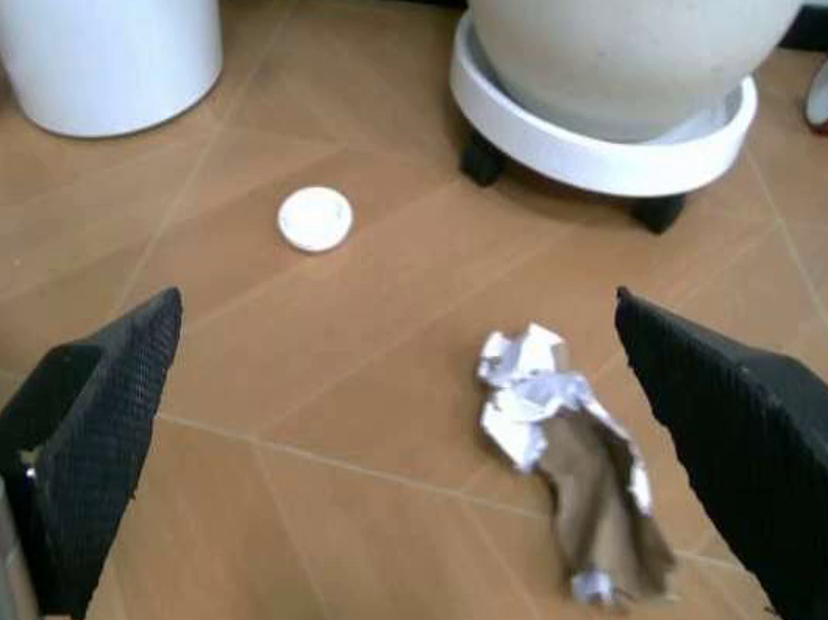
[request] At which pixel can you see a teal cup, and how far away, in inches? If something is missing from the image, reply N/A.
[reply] N/A
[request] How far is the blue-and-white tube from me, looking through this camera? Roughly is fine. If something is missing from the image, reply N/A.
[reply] N/A
[request] Locate a white disc lid with one point. If something is missing from the image, reply N/A.
[reply] column 316, row 216
